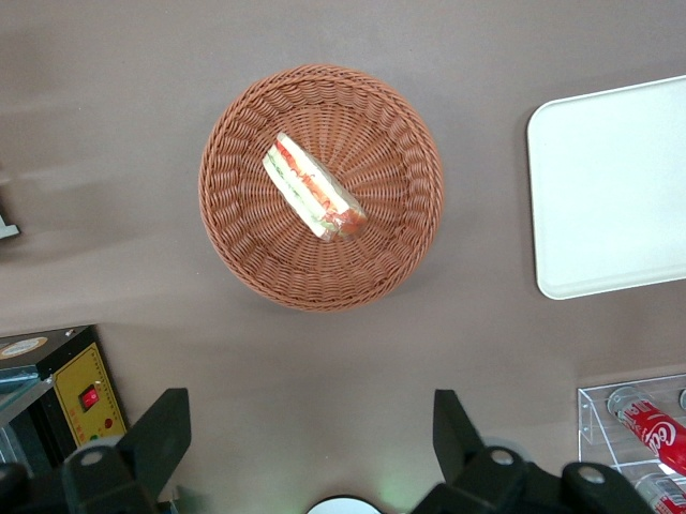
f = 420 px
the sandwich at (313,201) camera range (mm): 443
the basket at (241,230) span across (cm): 29
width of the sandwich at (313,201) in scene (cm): 6
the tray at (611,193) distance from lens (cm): 55
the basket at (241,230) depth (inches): 21
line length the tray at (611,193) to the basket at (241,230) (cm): 49
